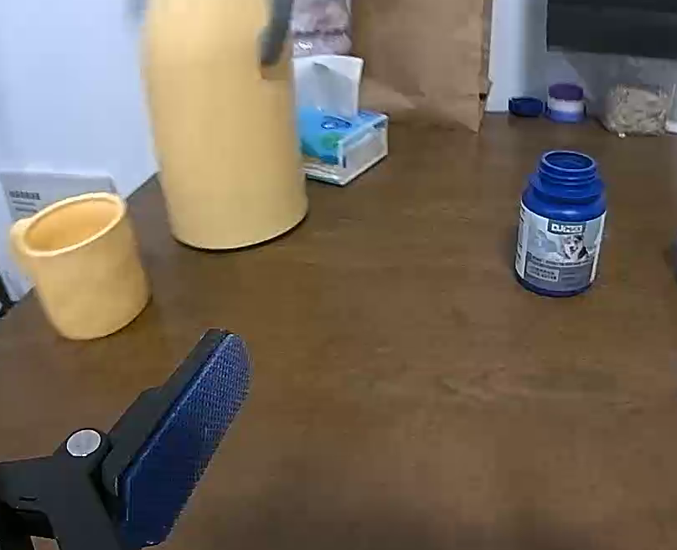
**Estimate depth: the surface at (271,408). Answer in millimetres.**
307 mm

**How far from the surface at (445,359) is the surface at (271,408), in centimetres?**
11.4 cm

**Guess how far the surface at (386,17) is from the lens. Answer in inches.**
26.2 in

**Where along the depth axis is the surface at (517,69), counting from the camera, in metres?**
0.717 m

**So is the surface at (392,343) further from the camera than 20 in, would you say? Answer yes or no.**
no

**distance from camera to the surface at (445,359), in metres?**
0.326 m

